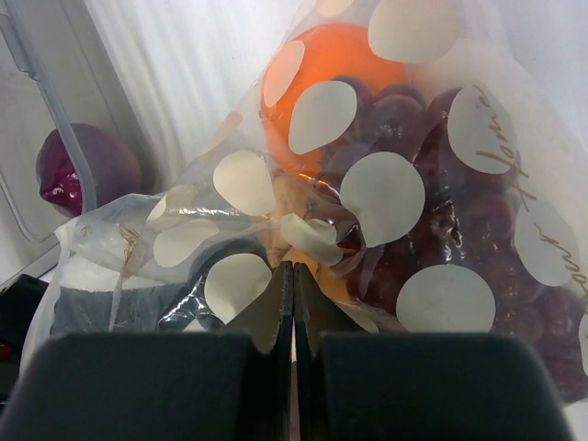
What's the range from the camera to the spot at pixel (358,153) (centimeters)? Round it. Tell me briefly.
Somewhere near 12 cm.
dist the spot at pixel (322,67) to the spot at pixel (374,66) (centimeters)? Round it. Tell me briefly.
roughly 2 cm
Is the spot at pixel (545,335) less than 8 cm away from where the picture was taken?
no
depth from camera for the spot at pixel (374,66)
I need it in centimeters. Round it. Tell me briefly.
Approximately 12 cm.
Estimate the camera's range to the spot at pixel (530,14). I need it in centimeters. Round it. Answer in a sentence.
I'd estimate 17 cm.
So is the spot at pixel (372,233) further from the camera than 24 cm, would you say?
no
